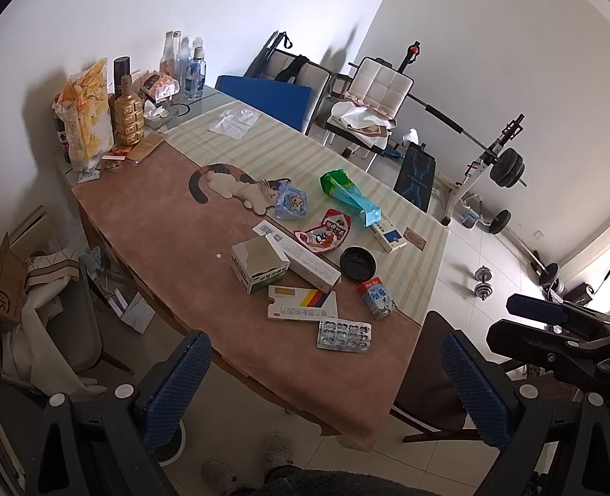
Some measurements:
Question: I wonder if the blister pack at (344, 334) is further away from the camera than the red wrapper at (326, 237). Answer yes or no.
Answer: no

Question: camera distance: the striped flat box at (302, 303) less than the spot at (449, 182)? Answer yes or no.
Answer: yes

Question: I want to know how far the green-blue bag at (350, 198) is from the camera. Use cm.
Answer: 73.9 cm

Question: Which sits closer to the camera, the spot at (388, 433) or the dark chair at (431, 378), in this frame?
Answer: the dark chair at (431, 378)

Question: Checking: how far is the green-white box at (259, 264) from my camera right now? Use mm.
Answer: 521 mm

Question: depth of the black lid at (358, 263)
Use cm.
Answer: 68.2 cm

